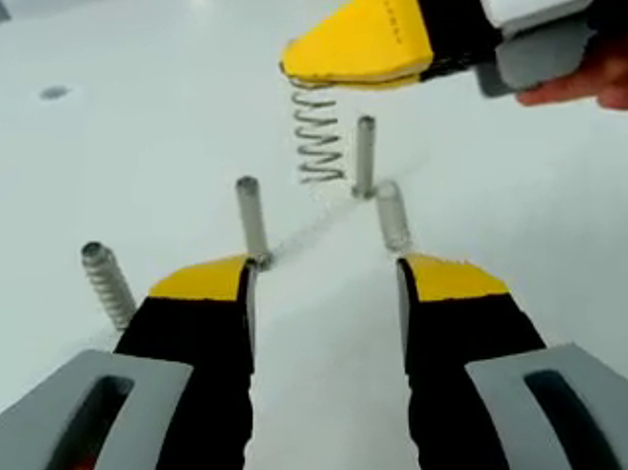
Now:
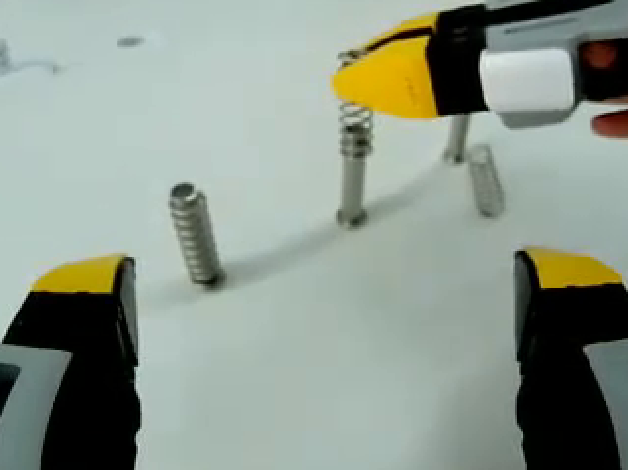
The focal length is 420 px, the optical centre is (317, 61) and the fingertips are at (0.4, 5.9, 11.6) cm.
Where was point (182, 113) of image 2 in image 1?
[102, 167]
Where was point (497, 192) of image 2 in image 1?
[404, 226]
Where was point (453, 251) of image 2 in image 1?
[359, 288]
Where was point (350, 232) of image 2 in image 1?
[258, 275]
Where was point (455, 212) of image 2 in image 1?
[363, 249]
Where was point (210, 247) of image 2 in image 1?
[126, 298]
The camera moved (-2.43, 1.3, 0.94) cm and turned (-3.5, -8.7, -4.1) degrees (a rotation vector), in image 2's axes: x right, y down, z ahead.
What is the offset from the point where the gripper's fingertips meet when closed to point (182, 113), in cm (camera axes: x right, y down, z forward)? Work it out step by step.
Match in image 1: (102, 167)
Lens distortion: too large to triangulate
Depth by eye: about 31.7 cm
Right of the camera: about -10.6 cm
Down from the camera: about 4.1 cm
From the fingertips = (right, down, depth) - fingertips = (-10.6, 4.1, 31.7) - (0.4, 5.9, 11.6) = (-11.0, -1.8, 20.1) cm
If I closed now, would that point be between the fingertips? no
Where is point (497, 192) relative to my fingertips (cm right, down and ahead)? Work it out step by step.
Match in image 1: (404, 226)
Lens distortion: too large to triangulate
Depth by eye: about 21.8 cm
Right of the camera: about 10.4 cm
Down from the camera: about 7.5 cm
From the fingertips = (right, down, depth) - fingertips = (10.4, 7.5, 21.8) - (0.4, 5.9, 11.6) = (10.0, 1.6, 10.2) cm
If I closed now, would that point be between the fingertips? no
